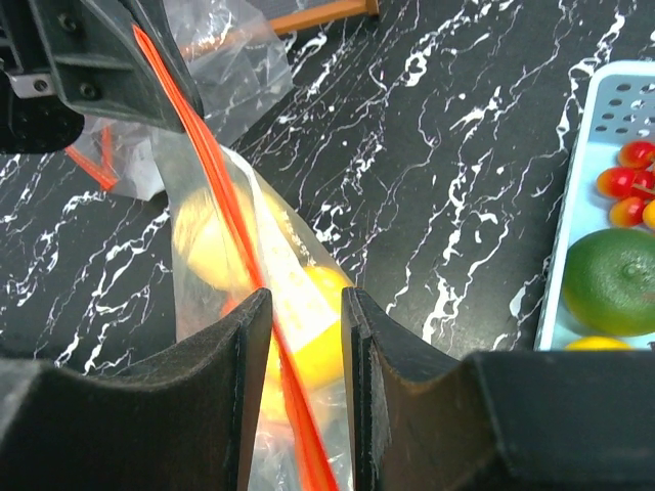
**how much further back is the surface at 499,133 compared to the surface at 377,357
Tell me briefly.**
29.4cm, approximately.

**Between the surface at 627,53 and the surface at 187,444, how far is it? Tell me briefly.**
Somewhere around 47.6cm.

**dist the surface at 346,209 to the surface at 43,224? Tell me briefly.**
About 39.8cm.

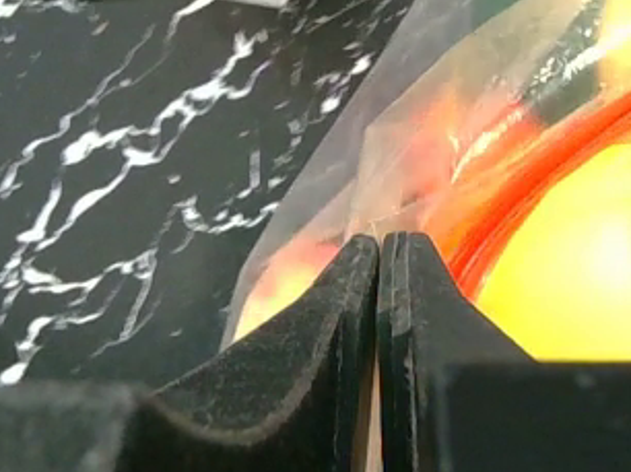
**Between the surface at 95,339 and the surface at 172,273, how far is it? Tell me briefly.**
Somewhere around 4.6cm.

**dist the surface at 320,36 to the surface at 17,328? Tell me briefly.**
About 19.7cm.

